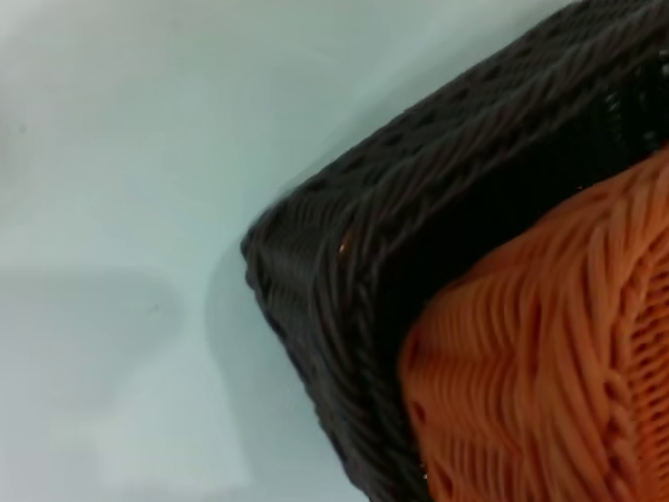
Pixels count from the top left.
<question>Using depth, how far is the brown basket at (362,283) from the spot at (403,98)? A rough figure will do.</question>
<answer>About 13 centimeters.</answer>
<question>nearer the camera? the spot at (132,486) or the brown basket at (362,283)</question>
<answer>The brown basket at (362,283).</answer>
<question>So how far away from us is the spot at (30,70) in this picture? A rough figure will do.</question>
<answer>About 23 centimeters.</answer>
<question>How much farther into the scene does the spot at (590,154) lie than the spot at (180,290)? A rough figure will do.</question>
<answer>About 10 centimeters.</answer>
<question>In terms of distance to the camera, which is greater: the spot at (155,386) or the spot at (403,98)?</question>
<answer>The spot at (403,98).</answer>
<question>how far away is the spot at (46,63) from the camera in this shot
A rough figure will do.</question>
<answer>About 23 centimeters.</answer>
